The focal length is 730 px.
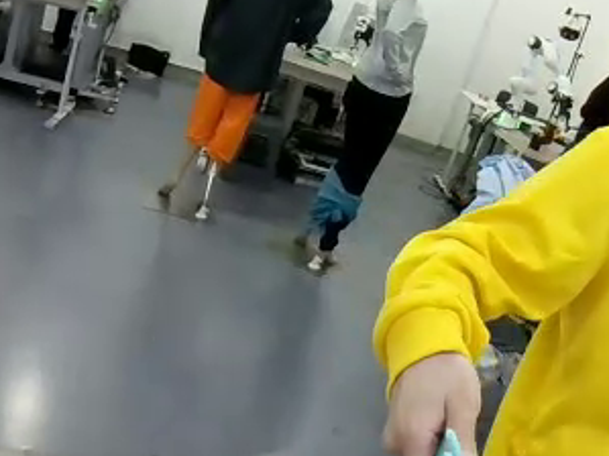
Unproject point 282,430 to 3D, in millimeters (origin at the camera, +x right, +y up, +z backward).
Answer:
(-79, -725, -2564)

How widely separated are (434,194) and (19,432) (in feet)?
14.198

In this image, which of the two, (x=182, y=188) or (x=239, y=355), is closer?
(x=239, y=355)

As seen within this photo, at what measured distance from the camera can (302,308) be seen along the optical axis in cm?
347.6

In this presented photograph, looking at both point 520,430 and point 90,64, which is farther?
point 90,64

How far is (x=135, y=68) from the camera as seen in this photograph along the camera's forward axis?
655.1 centimetres

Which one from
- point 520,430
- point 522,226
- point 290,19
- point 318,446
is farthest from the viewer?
point 290,19

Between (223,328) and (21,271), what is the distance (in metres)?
0.911

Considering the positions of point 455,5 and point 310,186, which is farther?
point 455,5

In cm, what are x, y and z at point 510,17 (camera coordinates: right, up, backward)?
(178.3, 185.4, -607.7)

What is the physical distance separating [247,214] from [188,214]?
15.99 inches

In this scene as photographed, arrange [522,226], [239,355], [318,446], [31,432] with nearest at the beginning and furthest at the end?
[522,226]
[31,432]
[318,446]
[239,355]

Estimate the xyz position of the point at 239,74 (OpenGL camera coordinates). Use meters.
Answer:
(-0.321, 0.774, -3.618)

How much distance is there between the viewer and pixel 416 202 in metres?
5.584

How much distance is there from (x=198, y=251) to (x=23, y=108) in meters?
2.236

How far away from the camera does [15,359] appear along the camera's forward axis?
2449 mm

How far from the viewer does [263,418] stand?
2598 mm

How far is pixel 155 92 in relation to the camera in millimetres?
6426

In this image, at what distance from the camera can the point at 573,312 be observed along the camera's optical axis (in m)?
0.755

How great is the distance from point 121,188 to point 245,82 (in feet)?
3.455

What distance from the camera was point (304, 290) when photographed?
3660mm

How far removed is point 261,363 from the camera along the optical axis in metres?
2.923

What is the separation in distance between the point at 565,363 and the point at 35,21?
18.046ft
